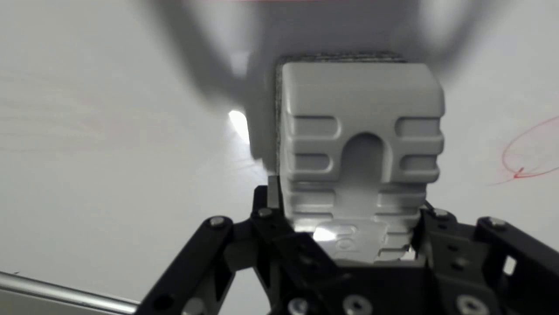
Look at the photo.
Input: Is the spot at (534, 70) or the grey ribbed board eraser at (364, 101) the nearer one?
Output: the grey ribbed board eraser at (364, 101)
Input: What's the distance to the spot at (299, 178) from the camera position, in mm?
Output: about 115 millimeters
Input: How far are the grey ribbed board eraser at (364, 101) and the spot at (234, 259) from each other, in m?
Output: about 0.077 meters
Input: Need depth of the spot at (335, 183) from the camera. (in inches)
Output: about 4.7 inches
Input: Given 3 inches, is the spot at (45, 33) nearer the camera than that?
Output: no
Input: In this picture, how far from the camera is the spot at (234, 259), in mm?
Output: about 116 millimeters
